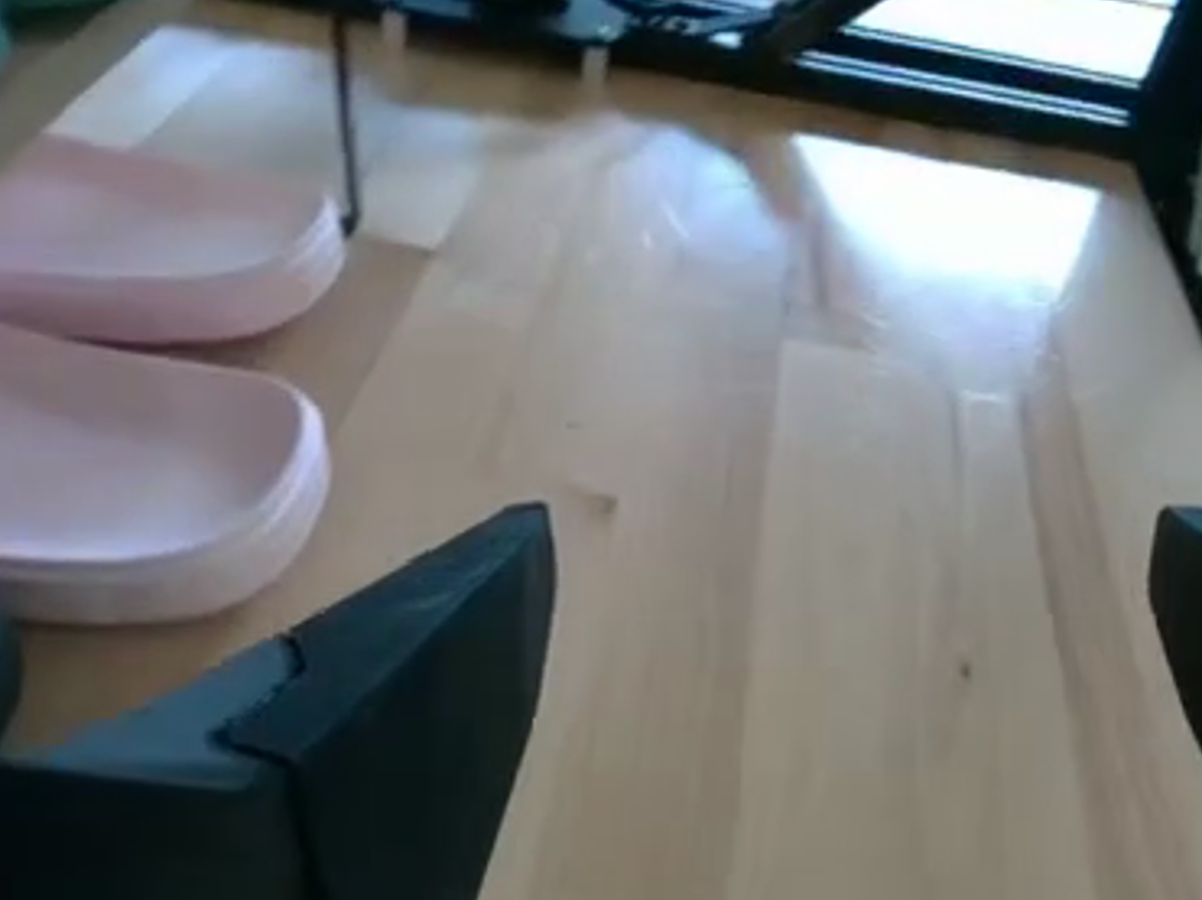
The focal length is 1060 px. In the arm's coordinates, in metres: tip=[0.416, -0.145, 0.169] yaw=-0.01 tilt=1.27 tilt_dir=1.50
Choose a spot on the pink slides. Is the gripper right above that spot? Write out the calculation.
Pink slides: at (27, 433)
Spot straight below the gripper: below the image
Gap right in the image ≈ -0.205 m
Gap up in the image ≈ 0.166 m
Image right, in the arm's axes = (cos(yaw), sin(yaw)) = (cos(-0.01), sin(-0.01)) = (1.000, -0.010)
Image up, in the arm's axes = (-sin(yaw), cos(yaw)) = (0.010, 1.000)
Move = gap right · image right + gap up · image up = -0.205 · (1.000, -0.010) + 0.166 · (0.010, 1.000) = (-0.203, 0.168) m
Target = tip + move = (0.416, -0.145) + (-0.203, 0.168) = (0.213, 0.023) m
Distance to move = √((-0.203)² + 0.168²) = 0.264 m
Lined up (within 0.02 m)? 0.264 ≥ 0.02, so no
